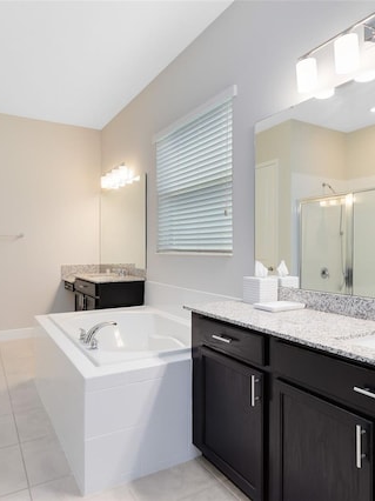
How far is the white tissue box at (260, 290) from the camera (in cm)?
191.4
